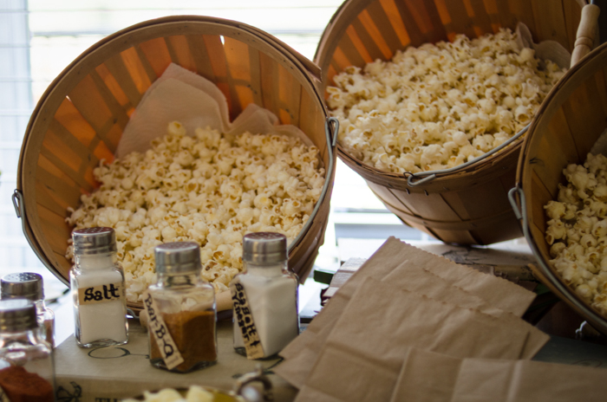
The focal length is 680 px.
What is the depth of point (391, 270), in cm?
55.8
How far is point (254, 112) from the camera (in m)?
0.750
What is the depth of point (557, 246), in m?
0.574
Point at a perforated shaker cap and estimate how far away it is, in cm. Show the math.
Location: (178, 257)
Edges: (155, 258), (199, 256)
Apparent span = √((199 − 155)² + (258 − 256)²) = 44 px
Physical span ≈ 3.2 cm
Depth = focal length × physical span ÷ apparent span = 680 × 3.2 ÷ 44 = 49.5 cm
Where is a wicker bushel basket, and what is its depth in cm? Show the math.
Location: (120, 88)
Edges: (19, 161), (318, 70)
Apparent span = √((318 − 19)² + (161 − 70)²) = 313 px
Physical span ≈ 32.0 cm
Depth = focal length × physical span ÷ apparent span = 680 × 32.0 ÷ 313 = 69.5 cm
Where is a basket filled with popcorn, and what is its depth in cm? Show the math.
Location: (180, 148)
Edges: (19, 171), (334, 127)
Apparent span = √((334 − 19)² + (171 − 127)²) = 318 px
Physical span ≈ 32.9 cm
Depth = focal length × physical span ÷ apparent span = 680 × 32.9 ÷ 318 = 70.4 cm
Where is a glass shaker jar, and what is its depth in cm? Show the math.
Location: (180, 311)
Edges: (177, 242), (184, 372)
Apparent span = √((184 − 177)² + (372 − 242)²) = 130 px
Physical span ≈ 9.6 cm
Depth = focal length × physical span ÷ apparent span = 680 × 9.6 ÷ 130 = 50.2 cm
